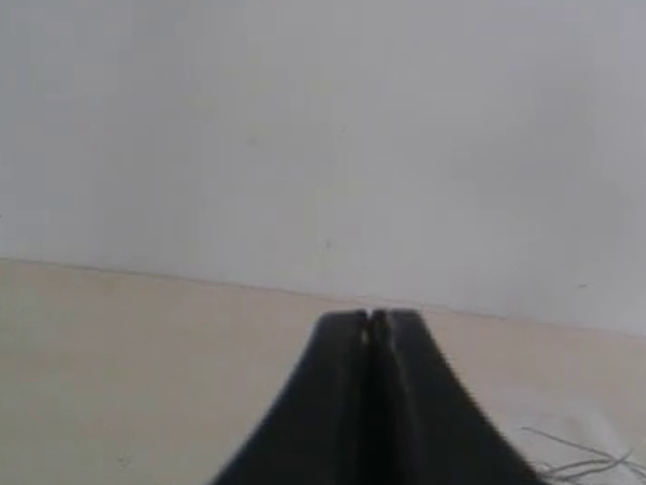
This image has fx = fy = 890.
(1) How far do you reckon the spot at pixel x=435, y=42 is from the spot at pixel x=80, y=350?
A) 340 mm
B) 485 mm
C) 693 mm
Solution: A) 340 mm
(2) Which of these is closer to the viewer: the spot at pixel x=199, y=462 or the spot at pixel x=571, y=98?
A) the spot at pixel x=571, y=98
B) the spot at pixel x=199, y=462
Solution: B) the spot at pixel x=199, y=462
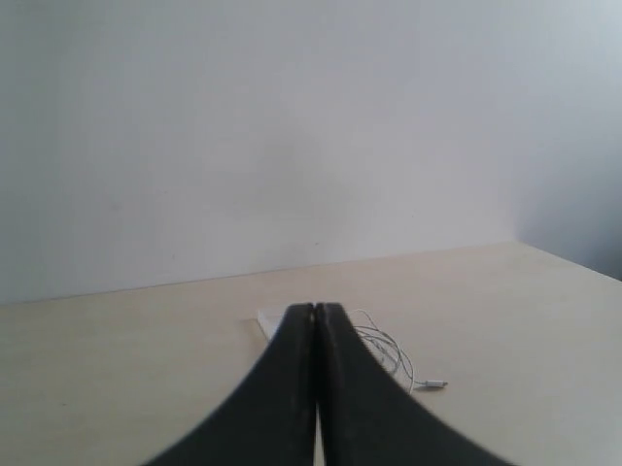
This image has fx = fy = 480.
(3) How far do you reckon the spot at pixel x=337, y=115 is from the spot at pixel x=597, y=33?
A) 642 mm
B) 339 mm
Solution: A) 642 mm
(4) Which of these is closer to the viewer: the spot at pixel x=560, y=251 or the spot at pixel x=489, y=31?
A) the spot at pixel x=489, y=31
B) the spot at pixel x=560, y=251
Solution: A) the spot at pixel x=489, y=31
